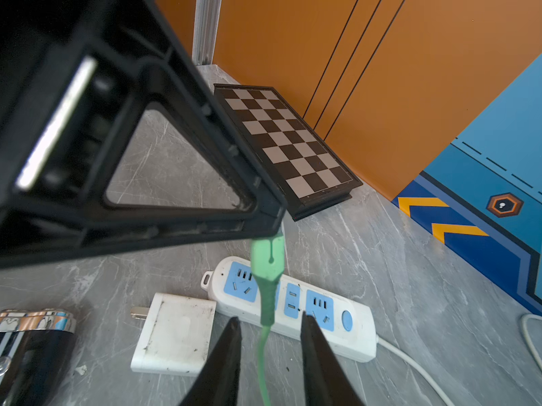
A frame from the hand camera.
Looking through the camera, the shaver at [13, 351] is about 15 cm away.
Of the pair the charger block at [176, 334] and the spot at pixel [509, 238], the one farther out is the spot at pixel [509, 238].
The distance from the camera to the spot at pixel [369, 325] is 26 cm.
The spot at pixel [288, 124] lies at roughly 46 cm from the camera.
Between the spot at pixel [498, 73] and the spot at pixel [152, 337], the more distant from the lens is the spot at pixel [498, 73].
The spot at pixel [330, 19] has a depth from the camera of 44 cm.
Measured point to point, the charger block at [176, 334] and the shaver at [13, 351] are 10 cm apart.
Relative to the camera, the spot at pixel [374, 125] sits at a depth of 47 cm.
